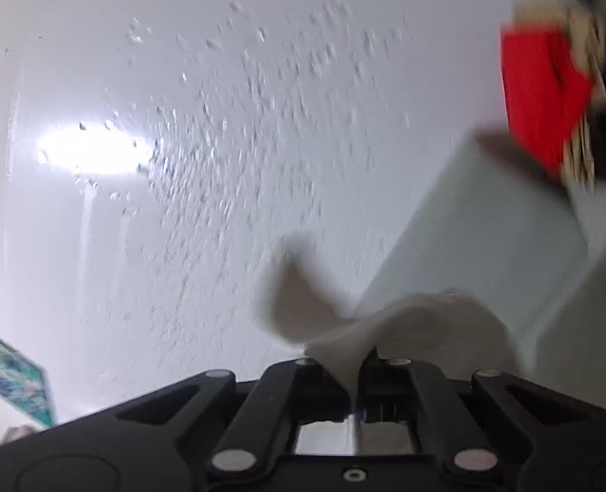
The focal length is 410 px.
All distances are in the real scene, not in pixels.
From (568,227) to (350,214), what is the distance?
406 millimetres

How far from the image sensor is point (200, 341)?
3.423 feet

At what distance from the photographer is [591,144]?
419 millimetres

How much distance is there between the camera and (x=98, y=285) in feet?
3.419

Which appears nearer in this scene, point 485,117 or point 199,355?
point 485,117

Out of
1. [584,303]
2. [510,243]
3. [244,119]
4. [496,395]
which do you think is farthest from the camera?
[244,119]

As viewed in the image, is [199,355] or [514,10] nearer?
[514,10]

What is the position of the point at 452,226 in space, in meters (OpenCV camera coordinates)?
(0.244, -0.032, 0.650)

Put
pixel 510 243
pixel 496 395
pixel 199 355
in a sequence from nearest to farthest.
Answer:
pixel 496 395
pixel 510 243
pixel 199 355

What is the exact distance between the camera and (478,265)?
0.639 m

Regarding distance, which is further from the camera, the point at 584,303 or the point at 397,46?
the point at 397,46

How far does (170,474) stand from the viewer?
54 mm

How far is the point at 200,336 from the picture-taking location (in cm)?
103.5

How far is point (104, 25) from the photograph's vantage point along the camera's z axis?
0.720m

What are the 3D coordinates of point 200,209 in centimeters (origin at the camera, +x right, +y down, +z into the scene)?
(-22.1, -7.7, 86.7)

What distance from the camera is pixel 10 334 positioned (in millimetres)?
1291

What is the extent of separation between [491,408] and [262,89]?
2.421 feet

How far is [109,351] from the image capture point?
1.158 meters

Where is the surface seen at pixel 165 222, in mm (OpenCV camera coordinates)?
(-311, -52, 902)

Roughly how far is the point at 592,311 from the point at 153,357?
1.086 meters

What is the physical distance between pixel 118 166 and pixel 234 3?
0.436 meters

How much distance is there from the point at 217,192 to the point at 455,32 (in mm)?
552

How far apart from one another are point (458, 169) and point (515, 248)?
16.5 centimetres
